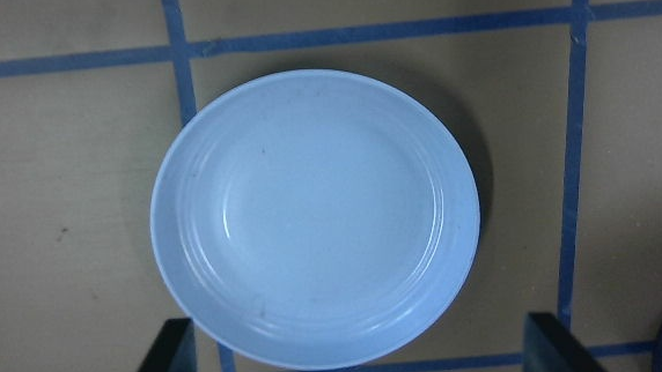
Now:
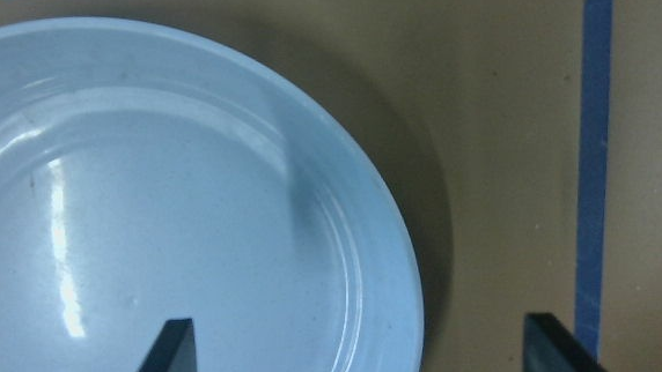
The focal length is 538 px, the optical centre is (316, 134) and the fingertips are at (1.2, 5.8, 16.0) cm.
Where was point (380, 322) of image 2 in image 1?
[453, 225]
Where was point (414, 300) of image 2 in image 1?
[474, 212]
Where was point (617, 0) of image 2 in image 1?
[589, 48]
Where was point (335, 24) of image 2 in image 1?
[433, 64]
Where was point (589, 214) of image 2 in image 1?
[571, 165]
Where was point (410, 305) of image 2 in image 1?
[471, 214]
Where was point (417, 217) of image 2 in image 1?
[476, 168]
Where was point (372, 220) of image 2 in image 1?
[451, 169]
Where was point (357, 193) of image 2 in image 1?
[444, 155]
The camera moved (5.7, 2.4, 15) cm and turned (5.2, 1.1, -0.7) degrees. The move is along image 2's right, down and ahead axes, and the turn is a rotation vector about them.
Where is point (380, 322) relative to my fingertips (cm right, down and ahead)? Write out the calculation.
Same point in image 1: (453, 225)
Lens distortion: small
Without the rotation = (453, 225) rotated by (-5.2, -1.1, 0.7) degrees = (443, 277)
Disparity in x = 443 - 380 = 63 px
Pixels from centre = 443 - 316 = 127 px
Depth = (focal length * move right - pixels from centre * move ahead) / disparity = (538 * 5.7 - 127 * 15) / 63 = (3066.6 - 1905) / 63 = 1161.6 / 63 = 18.4 cm
Right of the camera = (x - centre x) * depth / focal length = (380 - 316) * 18.4 / 538 = 2.2 cm
Down from the camera = (y - centre y) * depth / focal length = (322 - 134) * 18.4 / 538 = 6.4 cm
Offset = (right, down, depth) - fingertips = (2.2, 6.4, 18.4) - (1.2, 5.8, 16.0) = (1.0, 0.6, 2.4) cm
Is that point where the fingertips would close? no
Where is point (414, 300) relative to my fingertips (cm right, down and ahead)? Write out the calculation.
Same point in image 1: (474, 212)
Lens distortion: small
Without the rotation = (474, 212) rotated by (-5.2, -1.1, 0.7) degrees = (464, 264)
Disparity in x = 464 - 414 = 50 px
Pixels from centre = 464 - 316 = 148 px
Depth = (focal length * move right - pixels from centre * move ahead) / disparity = (538 * 5.7 - 148 * 15) / 50 = (3066.6 - 2220) / 50 = 846.6 / 50 = 16.9 cm
Right of the camera = (x - centre x) * depth / focal length = (414 - 316) * 16.9 / 538 = 3.1 cm
Down from the camera = (y - centre y) * depth / focal length = (300 - 134) * 16.9 / 538 = 5.2 cm
Offset = (right, down, depth) - fingertips = (3.1, 5.2, 16.9) - (1.2, 5.8, 16.0) = (1.9, -0.6, 0.9) cm
Is that point where the fingertips would close? maybe
